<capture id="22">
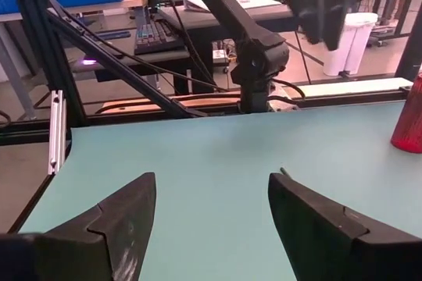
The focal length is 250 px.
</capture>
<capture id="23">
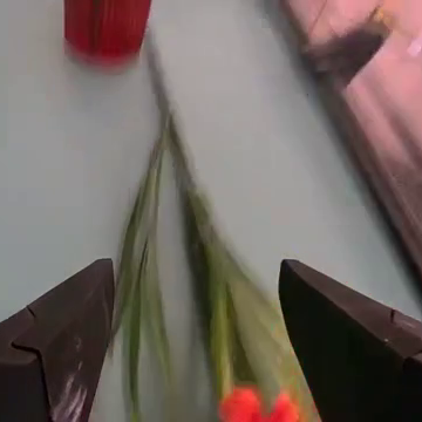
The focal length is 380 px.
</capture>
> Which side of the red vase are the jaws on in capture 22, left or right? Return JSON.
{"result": "left"}
